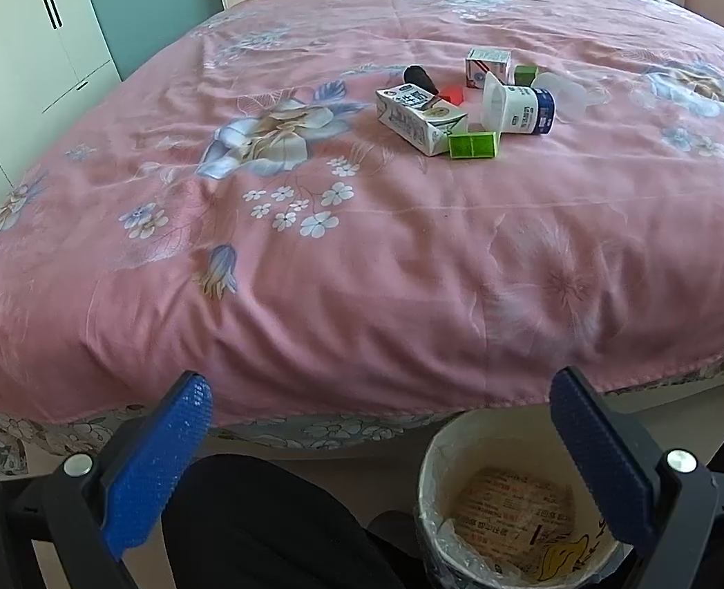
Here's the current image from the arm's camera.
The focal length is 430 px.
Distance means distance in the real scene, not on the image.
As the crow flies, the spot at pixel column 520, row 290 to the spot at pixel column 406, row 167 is 156 millimeters.
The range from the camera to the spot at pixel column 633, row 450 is 70 millimeters.
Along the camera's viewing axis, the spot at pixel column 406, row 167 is 376 millimeters out.
